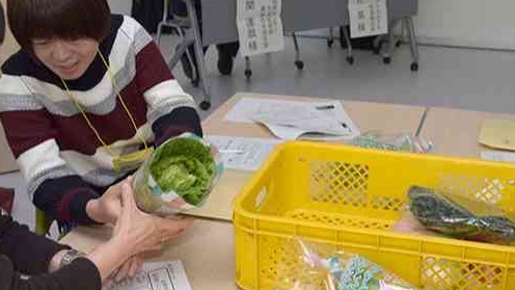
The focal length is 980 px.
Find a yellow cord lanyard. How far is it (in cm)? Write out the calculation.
Pixel: (114, 157)
Edges: (98, 47), (132, 163)
Apparent size = √((132 - 98)² + (163 - 47)²) = 121 px
Real size ≈ 24.1 cm
Distance = focal length × real size / apparent size = 980 × 24.1 / 121 = 195.2 cm
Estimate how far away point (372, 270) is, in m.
1.330
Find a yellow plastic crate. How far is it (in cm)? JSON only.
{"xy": [377, 204], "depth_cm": 165.8}
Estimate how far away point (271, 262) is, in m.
1.403
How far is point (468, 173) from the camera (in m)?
1.593
